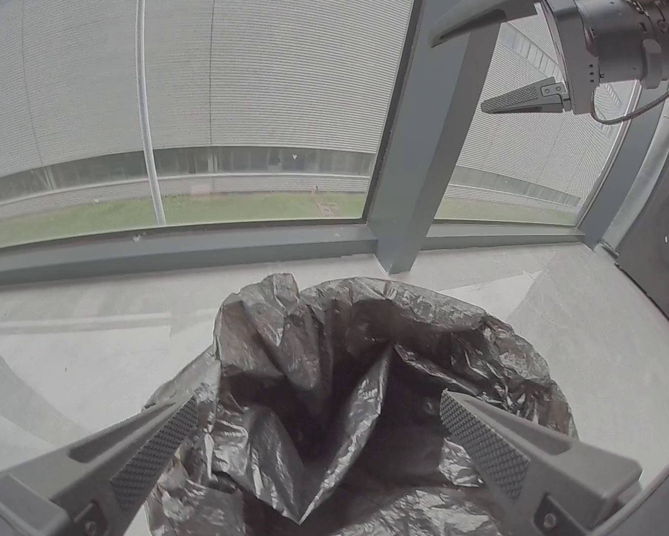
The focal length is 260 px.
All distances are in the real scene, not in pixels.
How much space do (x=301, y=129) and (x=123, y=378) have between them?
542mm

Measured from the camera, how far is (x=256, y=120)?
1.436 ft

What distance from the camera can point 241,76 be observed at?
0.38 m

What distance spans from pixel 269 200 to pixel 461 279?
518mm

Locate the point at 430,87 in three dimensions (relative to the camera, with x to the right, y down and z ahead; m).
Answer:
(0.177, -0.322, 0.395)

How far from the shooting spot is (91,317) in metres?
0.35

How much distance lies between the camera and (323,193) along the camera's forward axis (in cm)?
59.2

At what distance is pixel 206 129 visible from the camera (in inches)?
16.26

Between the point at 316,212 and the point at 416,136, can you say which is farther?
the point at 316,212

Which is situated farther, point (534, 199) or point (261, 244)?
point (534, 199)

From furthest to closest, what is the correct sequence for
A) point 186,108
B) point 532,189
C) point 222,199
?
point 532,189 > point 222,199 > point 186,108

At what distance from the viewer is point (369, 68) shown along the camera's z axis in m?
0.44

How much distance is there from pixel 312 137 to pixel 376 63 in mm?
203

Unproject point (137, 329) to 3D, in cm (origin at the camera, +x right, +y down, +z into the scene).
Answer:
(-33.4, 10.6, 36.2)

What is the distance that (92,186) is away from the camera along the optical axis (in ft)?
1.24

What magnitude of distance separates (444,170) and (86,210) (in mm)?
735

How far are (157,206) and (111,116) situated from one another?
20.5 cm

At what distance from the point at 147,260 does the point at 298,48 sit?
19.67 inches

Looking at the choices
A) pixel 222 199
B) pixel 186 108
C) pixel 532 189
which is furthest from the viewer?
pixel 532 189

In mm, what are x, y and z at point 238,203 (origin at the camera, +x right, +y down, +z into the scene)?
(-210, -141, 532)

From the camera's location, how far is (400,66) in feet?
1.44

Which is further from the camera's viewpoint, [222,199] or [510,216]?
[510,216]

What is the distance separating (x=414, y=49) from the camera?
1.318 ft
